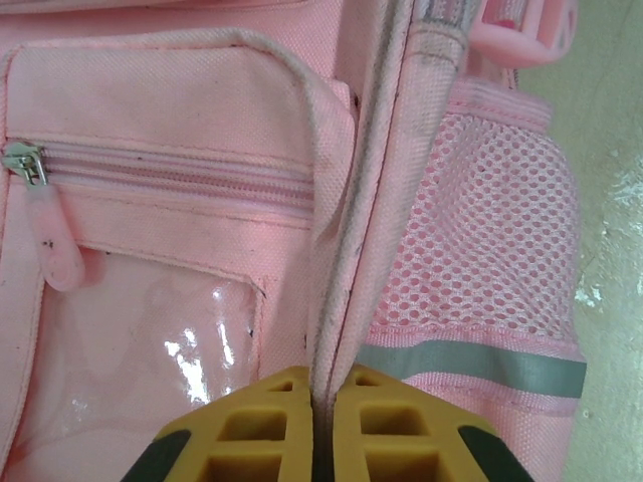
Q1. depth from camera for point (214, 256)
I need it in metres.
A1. around 0.119 m

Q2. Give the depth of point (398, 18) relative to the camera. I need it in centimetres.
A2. around 7.7 cm

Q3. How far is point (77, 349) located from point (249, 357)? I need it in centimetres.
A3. around 7.4 cm

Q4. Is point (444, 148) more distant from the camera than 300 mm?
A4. no

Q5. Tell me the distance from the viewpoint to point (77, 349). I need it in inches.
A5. around 5.7 in

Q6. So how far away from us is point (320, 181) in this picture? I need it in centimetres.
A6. around 9.4 cm

